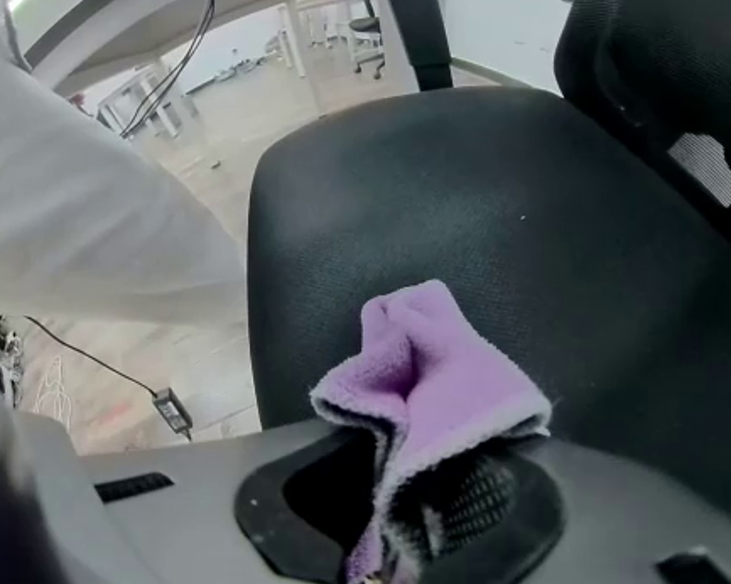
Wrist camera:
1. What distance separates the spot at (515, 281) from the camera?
13.3 centimeters
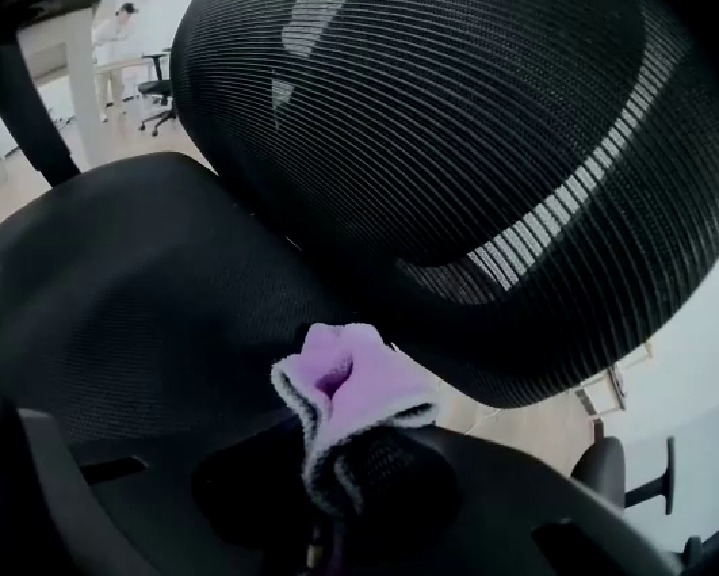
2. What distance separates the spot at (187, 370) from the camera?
9.1 centimeters
